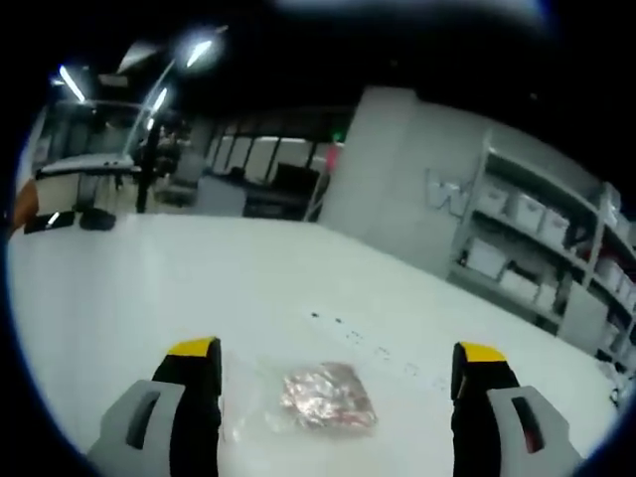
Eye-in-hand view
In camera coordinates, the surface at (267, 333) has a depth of 0.213 meters.
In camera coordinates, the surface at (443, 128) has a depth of 2.034 meters.
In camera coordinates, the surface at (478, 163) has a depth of 1.886 meters.
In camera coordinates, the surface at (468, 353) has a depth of 0.079 meters.
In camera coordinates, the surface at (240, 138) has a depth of 4.090 meters.
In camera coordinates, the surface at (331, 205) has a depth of 2.597 meters.
